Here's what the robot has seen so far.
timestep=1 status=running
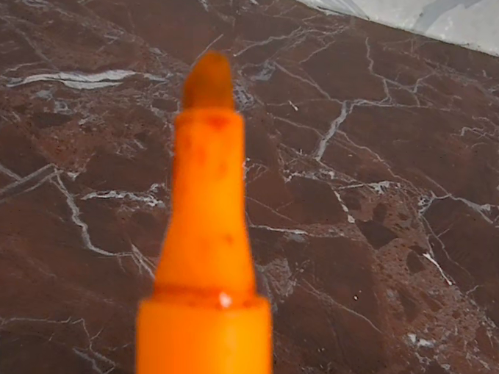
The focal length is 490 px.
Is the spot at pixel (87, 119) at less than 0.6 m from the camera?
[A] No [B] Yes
[B]

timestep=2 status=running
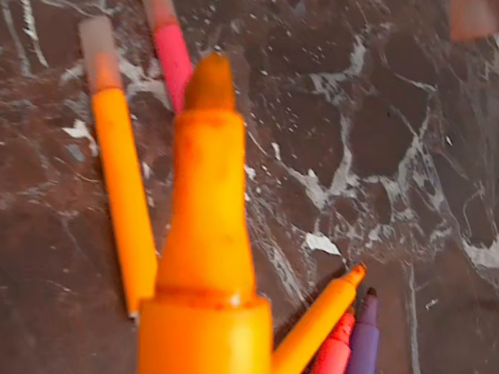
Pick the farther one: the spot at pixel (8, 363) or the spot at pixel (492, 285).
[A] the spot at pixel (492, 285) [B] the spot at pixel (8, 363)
[A]

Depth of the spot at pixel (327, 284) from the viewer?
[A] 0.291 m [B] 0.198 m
[A]

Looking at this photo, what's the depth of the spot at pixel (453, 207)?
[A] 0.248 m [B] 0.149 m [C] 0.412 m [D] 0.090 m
[C]

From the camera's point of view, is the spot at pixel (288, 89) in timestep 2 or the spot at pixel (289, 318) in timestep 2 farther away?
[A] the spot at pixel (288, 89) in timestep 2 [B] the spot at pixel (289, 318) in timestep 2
[A]

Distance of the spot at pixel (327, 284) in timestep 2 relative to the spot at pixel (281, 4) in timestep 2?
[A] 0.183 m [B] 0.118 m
[A]

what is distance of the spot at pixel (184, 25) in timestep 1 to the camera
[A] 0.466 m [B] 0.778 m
[A]

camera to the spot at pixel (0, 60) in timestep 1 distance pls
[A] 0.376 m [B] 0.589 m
[A]

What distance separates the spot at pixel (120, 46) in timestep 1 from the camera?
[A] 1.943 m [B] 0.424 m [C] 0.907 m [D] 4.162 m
[B]

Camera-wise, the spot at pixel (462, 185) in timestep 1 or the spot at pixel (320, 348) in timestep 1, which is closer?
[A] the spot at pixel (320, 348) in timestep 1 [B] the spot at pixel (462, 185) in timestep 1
[A]

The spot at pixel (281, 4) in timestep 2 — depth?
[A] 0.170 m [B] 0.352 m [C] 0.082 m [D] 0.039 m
[B]

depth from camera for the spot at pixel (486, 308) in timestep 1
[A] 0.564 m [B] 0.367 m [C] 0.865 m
[B]

